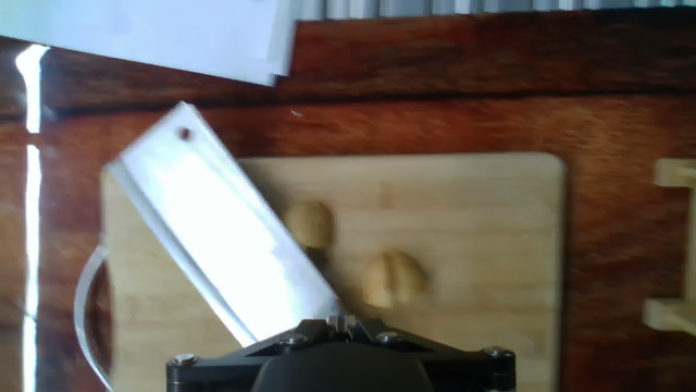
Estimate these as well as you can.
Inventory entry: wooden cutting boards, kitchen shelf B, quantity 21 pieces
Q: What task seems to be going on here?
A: Cutting food on a board
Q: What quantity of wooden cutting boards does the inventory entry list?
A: 21 pieces
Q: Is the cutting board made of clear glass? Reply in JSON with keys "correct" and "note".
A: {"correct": false, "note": "The board looks like light tan wood, not clear glass."}
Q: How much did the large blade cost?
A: Can't tell from the photo
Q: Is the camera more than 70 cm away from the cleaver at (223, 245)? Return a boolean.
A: False
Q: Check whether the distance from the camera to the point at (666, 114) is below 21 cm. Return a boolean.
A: False
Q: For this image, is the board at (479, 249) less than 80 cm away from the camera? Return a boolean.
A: True
